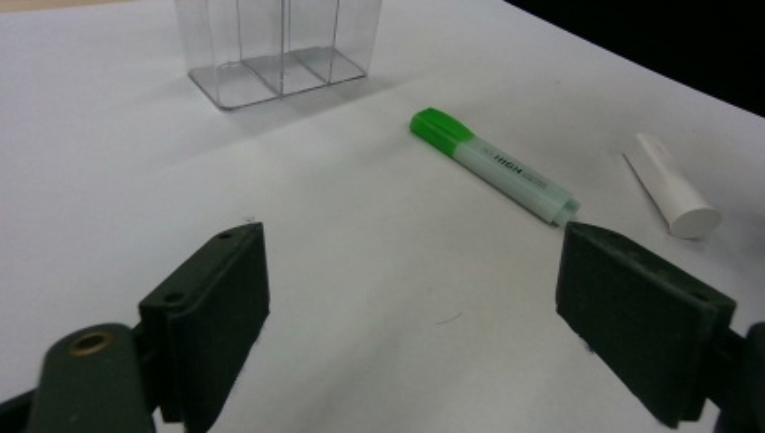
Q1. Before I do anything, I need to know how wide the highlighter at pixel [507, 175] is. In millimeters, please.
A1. 23 mm

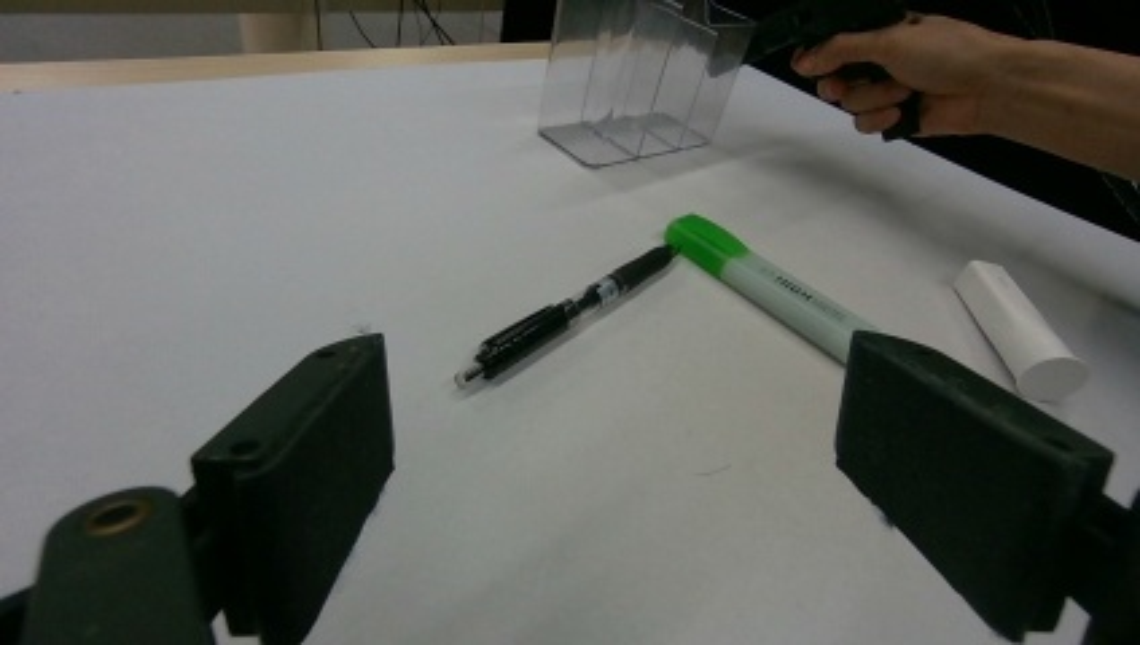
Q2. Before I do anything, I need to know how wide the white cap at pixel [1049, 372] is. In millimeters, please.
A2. 26 mm

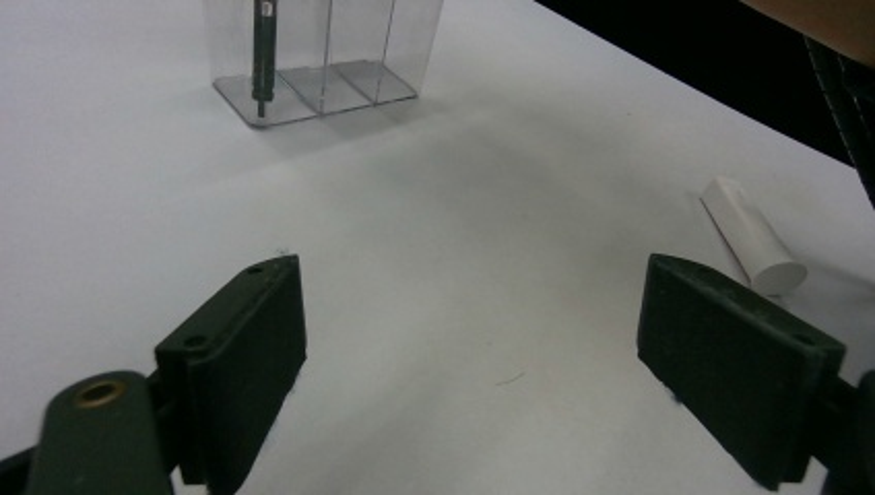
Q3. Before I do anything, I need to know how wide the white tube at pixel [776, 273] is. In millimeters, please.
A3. 25 mm

